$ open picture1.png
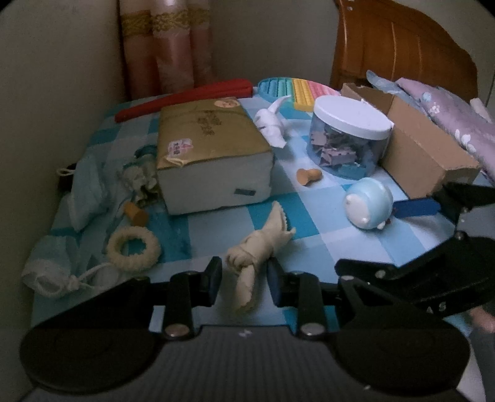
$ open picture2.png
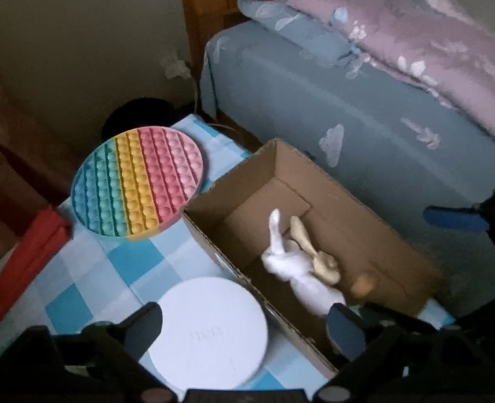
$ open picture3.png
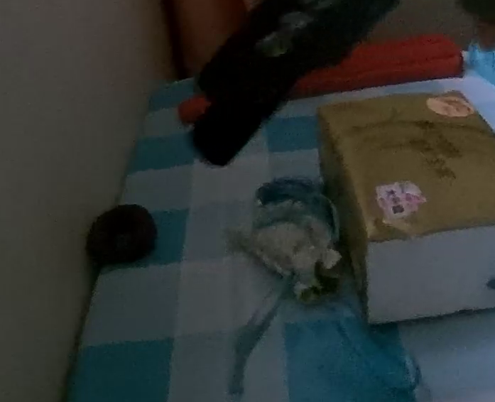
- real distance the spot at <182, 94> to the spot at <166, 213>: 19.9 cm.
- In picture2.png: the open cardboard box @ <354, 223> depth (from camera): 29.3 cm.
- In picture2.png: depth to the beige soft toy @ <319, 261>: 28.0 cm.
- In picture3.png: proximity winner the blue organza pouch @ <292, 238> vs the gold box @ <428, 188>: The gold box.
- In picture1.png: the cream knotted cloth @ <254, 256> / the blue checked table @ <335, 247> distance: 8.2 cm.
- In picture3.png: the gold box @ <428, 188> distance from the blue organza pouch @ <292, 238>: 7.6 cm.
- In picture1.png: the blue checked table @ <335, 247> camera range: 18.2 cm.
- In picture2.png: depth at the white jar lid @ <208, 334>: 21.2 cm.
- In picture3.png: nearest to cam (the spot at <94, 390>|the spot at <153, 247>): The spot at <94, 390>.
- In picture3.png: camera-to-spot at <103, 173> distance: 35.8 cm.
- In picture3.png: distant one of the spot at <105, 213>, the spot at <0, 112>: The spot at <105, 213>.
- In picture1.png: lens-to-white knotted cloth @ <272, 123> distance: 27.8 cm.
